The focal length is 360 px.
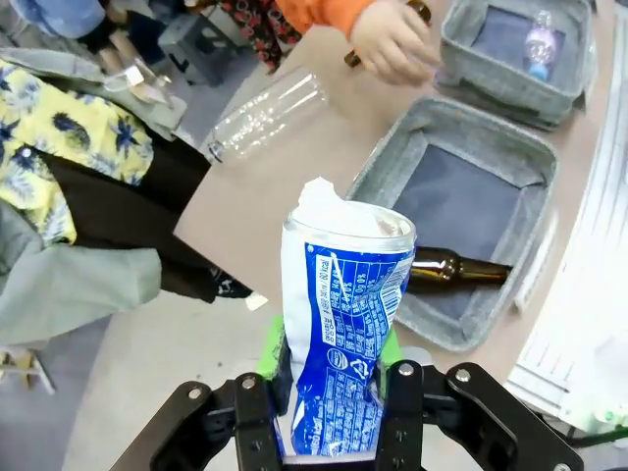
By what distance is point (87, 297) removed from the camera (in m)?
0.576

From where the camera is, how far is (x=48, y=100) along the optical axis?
0.465 m

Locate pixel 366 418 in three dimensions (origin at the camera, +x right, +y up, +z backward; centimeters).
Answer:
(2.0, -6.7, -12.2)

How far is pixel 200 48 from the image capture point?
6.048ft

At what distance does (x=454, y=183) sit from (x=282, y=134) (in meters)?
0.310

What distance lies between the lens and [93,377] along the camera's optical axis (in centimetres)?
188.4

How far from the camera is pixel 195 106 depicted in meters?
2.067

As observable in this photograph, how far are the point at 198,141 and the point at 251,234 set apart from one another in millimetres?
1612

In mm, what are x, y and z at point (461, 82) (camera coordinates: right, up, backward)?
(221, 237, -467)

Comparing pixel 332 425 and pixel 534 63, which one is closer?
pixel 332 425

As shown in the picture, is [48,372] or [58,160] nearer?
[58,160]

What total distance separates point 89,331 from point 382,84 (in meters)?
2.323

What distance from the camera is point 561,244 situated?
1.346 ft

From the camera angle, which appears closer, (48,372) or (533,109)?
(533,109)

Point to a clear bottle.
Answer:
[264,113]

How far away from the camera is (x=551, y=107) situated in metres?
0.398

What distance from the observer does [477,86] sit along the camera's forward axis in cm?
45.0

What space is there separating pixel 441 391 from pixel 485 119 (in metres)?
0.423
